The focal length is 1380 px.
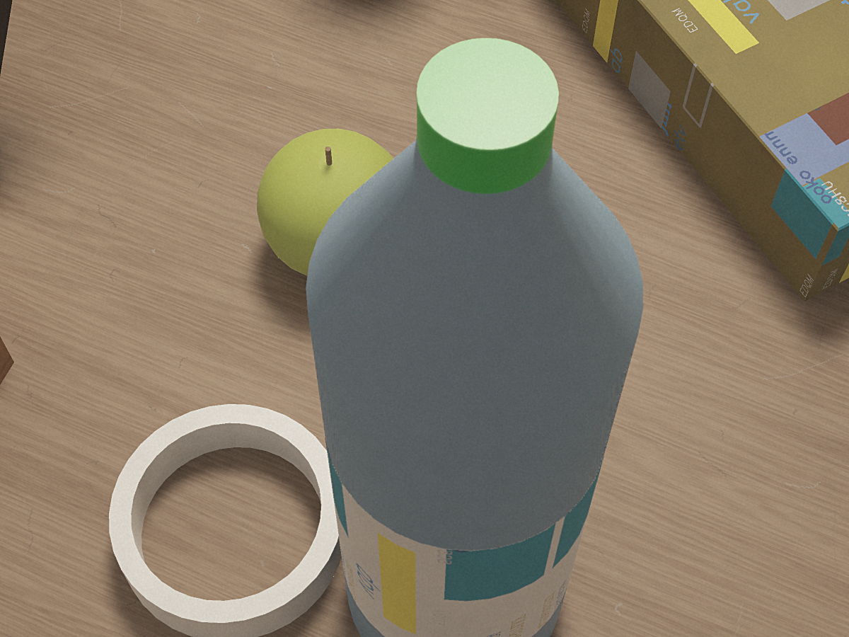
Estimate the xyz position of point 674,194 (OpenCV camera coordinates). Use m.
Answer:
(0.119, -0.059, 0.657)

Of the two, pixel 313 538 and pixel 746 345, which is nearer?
pixel 313 538

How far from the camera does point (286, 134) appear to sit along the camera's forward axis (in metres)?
0.67

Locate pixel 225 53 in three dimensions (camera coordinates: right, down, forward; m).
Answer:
(-0.101, -0.135, 0.700)

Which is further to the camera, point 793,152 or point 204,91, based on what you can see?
point 204,91

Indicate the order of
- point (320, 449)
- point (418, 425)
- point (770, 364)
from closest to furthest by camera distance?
point (418, 425), point (320, 449), point (770, 364)

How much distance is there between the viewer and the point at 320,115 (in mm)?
680

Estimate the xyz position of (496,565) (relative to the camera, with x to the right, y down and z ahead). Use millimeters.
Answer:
(22, 75, 418)

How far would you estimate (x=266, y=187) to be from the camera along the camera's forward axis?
1.959 ft

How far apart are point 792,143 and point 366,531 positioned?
28.6 centimetres

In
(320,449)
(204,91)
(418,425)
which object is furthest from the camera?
(204,91)

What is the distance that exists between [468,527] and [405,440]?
2.08 inches

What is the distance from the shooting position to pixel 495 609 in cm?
45.6

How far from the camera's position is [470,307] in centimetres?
31.7

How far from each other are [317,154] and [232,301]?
8.3 centimetres

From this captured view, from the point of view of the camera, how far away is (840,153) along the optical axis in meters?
0.59

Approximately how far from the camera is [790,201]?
1.965 feet

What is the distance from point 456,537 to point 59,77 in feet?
1.31

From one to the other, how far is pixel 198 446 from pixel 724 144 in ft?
0.89

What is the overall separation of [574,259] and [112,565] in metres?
0.31

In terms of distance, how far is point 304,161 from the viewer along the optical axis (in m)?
0.59

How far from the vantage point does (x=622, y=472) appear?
23.04 inches
